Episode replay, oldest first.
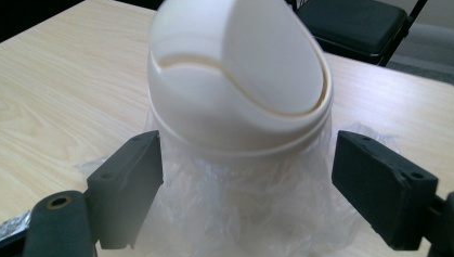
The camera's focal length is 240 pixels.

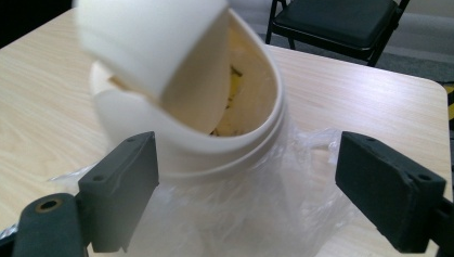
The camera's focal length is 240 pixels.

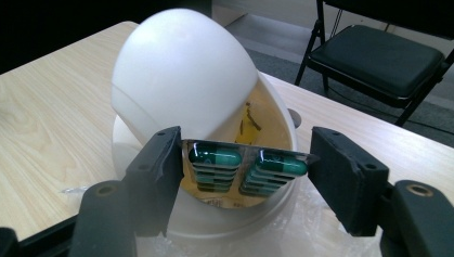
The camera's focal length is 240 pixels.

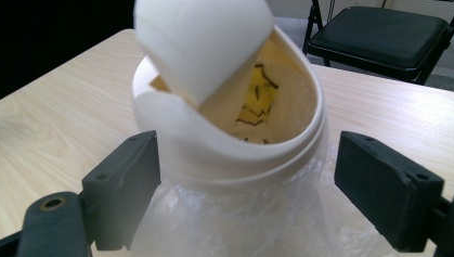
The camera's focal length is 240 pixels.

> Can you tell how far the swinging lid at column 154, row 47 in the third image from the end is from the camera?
approximately 4.5 inches
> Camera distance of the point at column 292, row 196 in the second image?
approximately 10.1 inches
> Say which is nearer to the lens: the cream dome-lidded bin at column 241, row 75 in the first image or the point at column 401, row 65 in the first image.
the cream dome-lidded bin at column 241, row 75 in the first image
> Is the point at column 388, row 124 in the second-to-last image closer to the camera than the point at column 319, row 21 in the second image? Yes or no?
yes
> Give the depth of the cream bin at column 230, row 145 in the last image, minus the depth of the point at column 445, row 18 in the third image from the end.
-45.5 inches
